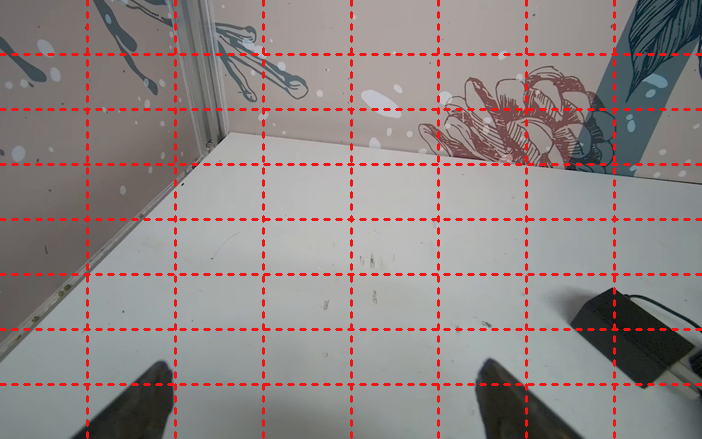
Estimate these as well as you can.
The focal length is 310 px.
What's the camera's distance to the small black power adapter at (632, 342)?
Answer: 0.228 m
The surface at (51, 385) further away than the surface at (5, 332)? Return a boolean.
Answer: false
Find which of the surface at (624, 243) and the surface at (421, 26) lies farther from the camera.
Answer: the surface at (421, 26)
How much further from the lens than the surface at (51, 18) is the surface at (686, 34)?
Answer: 0.154 m
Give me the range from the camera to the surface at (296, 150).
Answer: 0.439 m
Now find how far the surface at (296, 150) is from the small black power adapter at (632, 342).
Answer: 0.375 m
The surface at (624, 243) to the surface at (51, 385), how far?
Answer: 0.486 m
